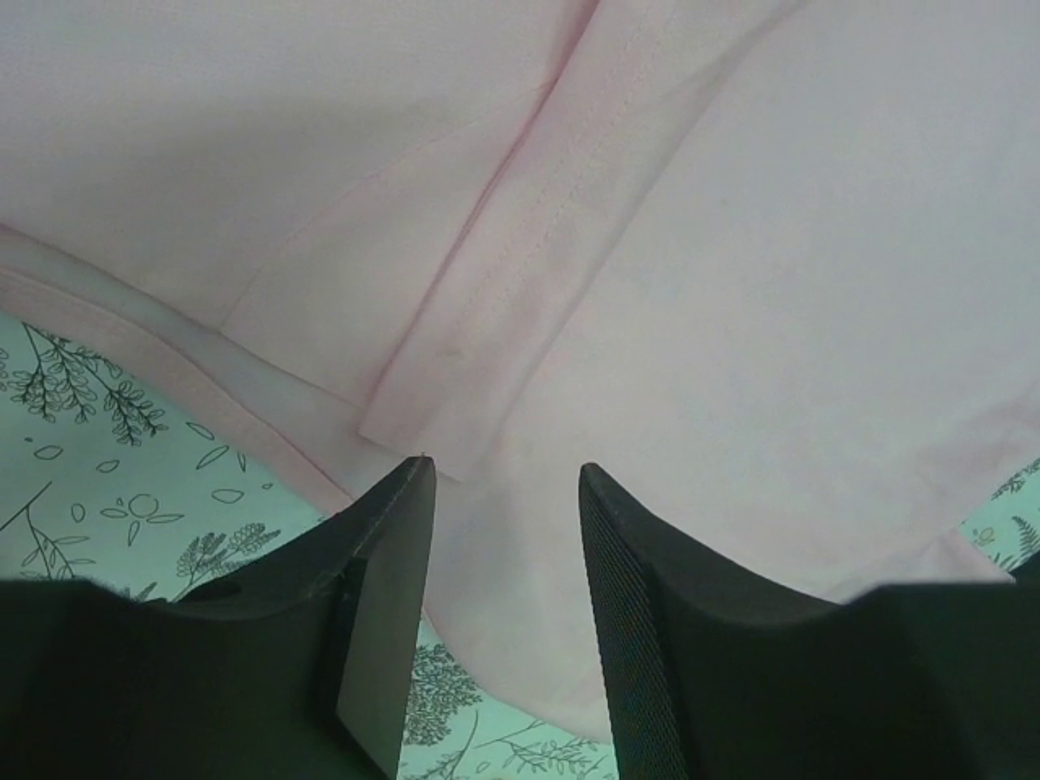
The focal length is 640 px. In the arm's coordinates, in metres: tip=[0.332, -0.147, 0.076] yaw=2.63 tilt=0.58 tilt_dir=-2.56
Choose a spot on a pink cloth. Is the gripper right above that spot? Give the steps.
Pink cloth: at (702, 247)
Where the gripper would land: (449, 385)
Offset right in the picture ~ 0.085 m
Offset up in the picture ~ 0.041 m
Picture right, in the arm's axes = (cos(yaw), sin(yaw)) = (cos(2.63), sin(2.63)) = (-0.872, 0.490)
Picture up, in the arm's axes = (-sin(yaw), cos(yaw)) = (-0.490, -0.872)
Move = offset right * picture right + offset up * picture up = 0.085 * (-0.872, 0.490) + 0.041 * (-0.490, -0.872) = (-0.094, 0.006) m
Target = tip + move = (0.332, -0.147) + (-0.094, 0.006) = (0.238, -0.141) m
Distance to move = sqrt((-0.094)**2 + 0.006**2) = 0.094 m
Lined up (within 0.02 m)? 0.094 >= 0.02, so no
